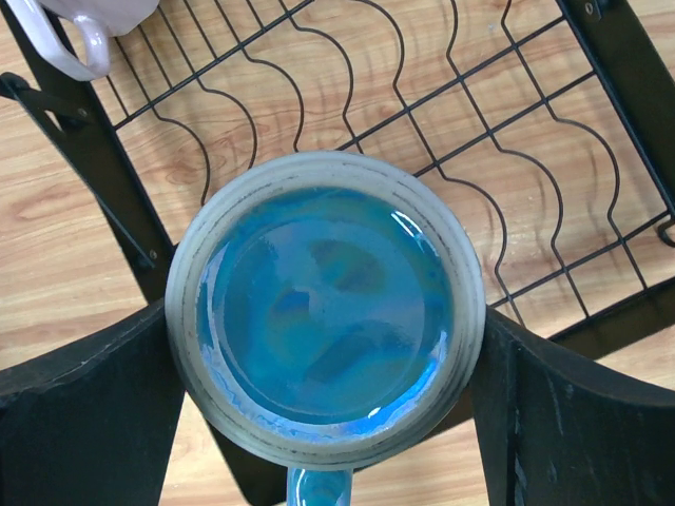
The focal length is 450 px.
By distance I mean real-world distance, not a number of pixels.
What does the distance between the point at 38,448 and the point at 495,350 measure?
93 millimetres

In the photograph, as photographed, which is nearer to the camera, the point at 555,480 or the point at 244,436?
the point at 555,480

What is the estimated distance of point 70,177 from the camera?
336mm

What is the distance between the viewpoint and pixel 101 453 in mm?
90

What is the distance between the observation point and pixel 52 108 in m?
0.241

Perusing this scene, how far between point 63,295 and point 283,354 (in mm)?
293

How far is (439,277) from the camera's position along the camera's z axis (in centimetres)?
11.4

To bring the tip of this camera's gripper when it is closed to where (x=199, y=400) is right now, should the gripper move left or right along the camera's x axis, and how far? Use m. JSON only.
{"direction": "left", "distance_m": 0.032}

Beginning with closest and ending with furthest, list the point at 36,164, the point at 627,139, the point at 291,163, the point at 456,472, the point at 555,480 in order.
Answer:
the point at 555,480
the point at 291,163
the point at 627,139
the point at 456,472
the point at 36,164

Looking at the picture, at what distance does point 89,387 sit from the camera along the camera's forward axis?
3.37 inches

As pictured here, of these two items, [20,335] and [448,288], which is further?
[20,335]

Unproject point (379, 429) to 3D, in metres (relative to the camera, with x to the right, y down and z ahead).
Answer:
(0.011, 0.045, 0.115)

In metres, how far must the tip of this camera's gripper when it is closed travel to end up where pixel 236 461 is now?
0.150

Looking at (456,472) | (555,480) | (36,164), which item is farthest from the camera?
(36,164)

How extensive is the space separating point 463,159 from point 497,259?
0.222ft

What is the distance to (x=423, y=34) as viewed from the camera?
0.288m

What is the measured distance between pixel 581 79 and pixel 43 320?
40.3cm

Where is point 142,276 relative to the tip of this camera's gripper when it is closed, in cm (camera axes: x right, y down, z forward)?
(-10.6, -0.4, 10.5)

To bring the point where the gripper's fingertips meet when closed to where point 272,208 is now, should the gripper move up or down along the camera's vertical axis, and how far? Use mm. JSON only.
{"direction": "up", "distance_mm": 28}

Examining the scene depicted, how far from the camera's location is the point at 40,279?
34.4 centimetres

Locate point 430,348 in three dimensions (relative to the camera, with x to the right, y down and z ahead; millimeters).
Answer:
(24, 25, 116)

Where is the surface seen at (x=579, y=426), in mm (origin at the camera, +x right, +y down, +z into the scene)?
(37, 27, 69)

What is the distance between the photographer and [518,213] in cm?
28.4

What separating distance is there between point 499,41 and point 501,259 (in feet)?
0.451

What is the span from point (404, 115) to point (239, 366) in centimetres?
22.1

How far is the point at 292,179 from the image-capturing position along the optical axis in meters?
0.111

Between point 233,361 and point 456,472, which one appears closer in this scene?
point 233,361
